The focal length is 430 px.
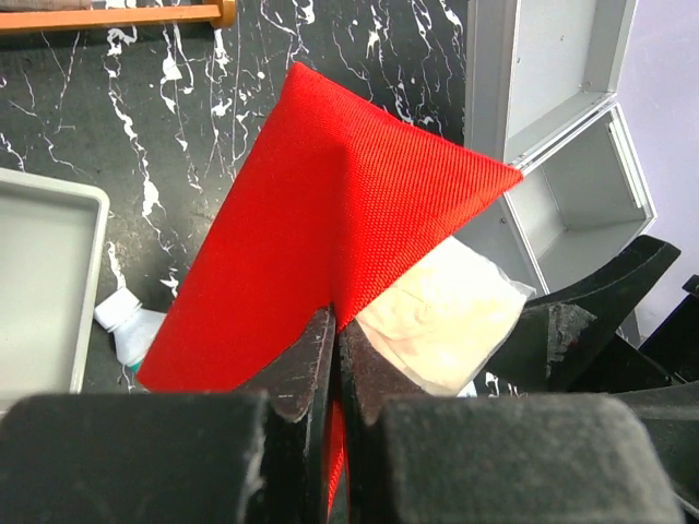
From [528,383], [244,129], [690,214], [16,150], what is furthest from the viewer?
[690,214]

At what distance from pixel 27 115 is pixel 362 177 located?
28.2 centimetres

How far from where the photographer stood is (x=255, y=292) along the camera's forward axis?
0.563ft

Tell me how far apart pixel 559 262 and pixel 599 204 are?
0.10 metres

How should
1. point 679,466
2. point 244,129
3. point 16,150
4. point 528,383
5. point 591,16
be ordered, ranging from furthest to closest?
point 591,16 > point 244,129 > point 16,150 > point 528,383 > point 679,466

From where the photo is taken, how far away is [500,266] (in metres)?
0.43

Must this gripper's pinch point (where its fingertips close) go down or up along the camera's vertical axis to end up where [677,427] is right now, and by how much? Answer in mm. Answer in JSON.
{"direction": "down", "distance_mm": 34}

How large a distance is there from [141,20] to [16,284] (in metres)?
0.21

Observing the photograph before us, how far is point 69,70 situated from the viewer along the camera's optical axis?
1.026 feet

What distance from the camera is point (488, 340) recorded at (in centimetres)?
16.7

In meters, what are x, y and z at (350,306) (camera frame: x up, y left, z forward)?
(-0.012, -0.003, 0.129)

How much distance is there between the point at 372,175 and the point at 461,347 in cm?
7.4

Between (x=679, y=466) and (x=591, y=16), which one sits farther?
(x=591, y=16)

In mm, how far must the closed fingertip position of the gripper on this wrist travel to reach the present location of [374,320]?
18

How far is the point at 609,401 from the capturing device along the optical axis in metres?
0.03

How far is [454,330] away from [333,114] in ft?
0.32

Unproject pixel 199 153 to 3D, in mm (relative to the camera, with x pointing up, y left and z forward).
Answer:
(94, 120, 359)

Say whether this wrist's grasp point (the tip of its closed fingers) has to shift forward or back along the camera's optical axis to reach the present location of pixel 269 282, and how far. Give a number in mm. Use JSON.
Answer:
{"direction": "forward", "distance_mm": 19}

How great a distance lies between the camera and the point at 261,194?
0.18m

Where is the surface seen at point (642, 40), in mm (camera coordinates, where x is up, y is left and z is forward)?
(358, -481, 675)

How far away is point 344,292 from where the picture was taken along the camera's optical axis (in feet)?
0.43

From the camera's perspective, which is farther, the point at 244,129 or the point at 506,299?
the point at 244,129

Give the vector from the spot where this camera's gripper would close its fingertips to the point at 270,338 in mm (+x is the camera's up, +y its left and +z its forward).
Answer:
(-9, 25, 14)

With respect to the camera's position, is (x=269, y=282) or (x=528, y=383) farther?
(x=528, y=383)

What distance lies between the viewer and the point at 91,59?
1.052ft

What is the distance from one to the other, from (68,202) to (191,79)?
0.14 metres

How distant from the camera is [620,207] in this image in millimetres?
545
